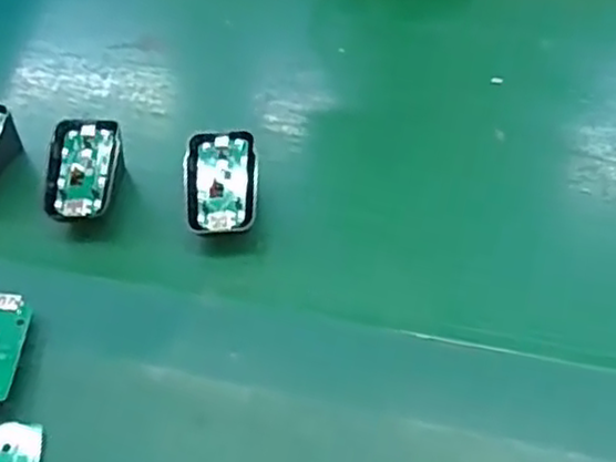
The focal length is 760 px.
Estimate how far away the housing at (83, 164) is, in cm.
49.8
